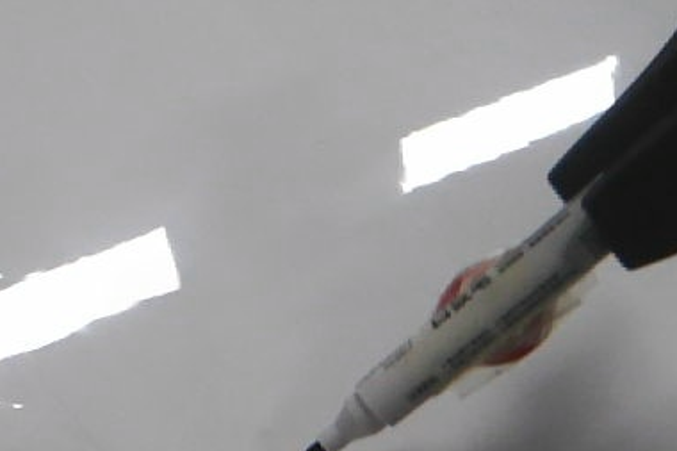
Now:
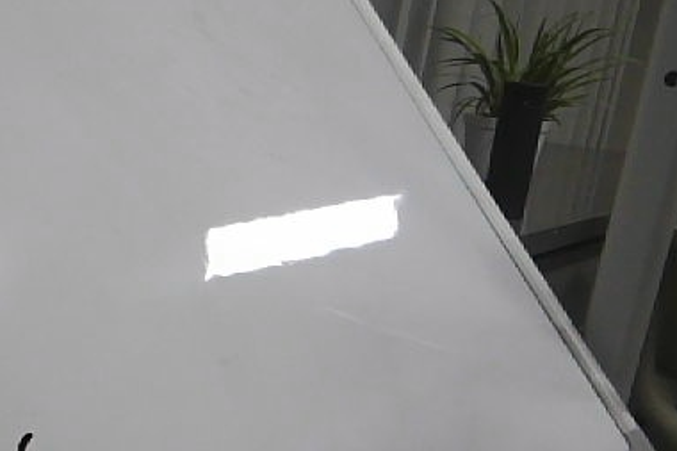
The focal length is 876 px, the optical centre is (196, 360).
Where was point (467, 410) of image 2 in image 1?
out of view
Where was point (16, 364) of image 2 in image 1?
[233, 322]
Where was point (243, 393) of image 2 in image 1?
hidden
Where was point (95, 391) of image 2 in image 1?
[332, 340]
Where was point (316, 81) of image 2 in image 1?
out of view
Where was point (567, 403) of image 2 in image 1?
out of view
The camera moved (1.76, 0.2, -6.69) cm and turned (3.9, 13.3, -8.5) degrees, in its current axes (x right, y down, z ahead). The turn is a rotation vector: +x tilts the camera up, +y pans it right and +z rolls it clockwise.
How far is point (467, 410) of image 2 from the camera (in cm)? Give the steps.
In image 1: out of view, so can't triangulate
Depth by eye ≈ 50.9 cm
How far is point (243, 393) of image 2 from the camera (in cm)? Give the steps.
In image 1: hidden, so can't triangulate
Depth by eye ≈ 40.7 cm
